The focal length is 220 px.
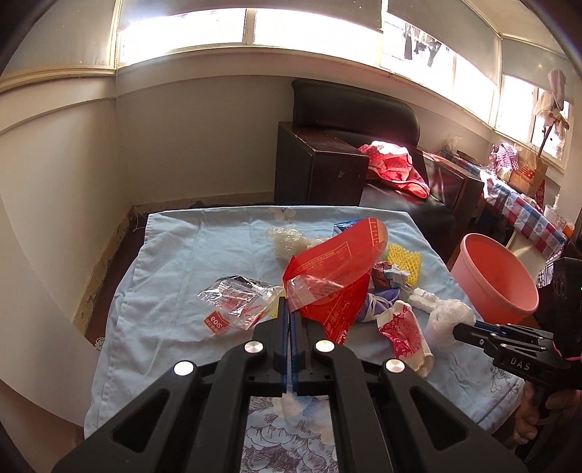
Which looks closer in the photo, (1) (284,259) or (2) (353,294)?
(2) (353,294)

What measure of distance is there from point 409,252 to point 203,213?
14.39 inches

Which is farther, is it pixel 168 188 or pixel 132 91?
pixel 168 188

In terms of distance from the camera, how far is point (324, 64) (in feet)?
3.02

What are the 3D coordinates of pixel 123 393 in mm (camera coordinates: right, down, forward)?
(-162, 143, 138)

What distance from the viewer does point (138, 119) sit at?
877 millimetres

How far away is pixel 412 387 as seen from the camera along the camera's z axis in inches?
2.09

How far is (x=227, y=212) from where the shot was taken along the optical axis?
1.279 feet

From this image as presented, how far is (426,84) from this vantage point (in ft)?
3.55

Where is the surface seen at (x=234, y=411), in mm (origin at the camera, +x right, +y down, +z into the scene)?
(-15, 45, 48)

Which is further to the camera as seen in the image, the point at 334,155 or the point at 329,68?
the point at 329,68

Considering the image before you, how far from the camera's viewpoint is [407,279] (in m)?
0.29

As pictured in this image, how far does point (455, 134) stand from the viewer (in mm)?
1384

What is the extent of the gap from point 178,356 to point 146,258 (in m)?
0.17

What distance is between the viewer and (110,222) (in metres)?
0.92

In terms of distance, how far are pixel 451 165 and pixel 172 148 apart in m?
1.49

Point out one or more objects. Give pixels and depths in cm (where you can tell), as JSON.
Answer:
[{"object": "red plastic wrapper", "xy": [335, 269], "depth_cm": 12.2}, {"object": "light blue cloth", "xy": [175, 255], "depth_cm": 31.0}, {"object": "bag", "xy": [449, 315], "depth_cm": 18.9}, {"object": "clear wrapper", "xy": [233, 300]}, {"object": "dark cabinet", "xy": [320, 167], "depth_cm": 61.8}]

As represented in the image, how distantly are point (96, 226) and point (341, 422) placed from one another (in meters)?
1.21
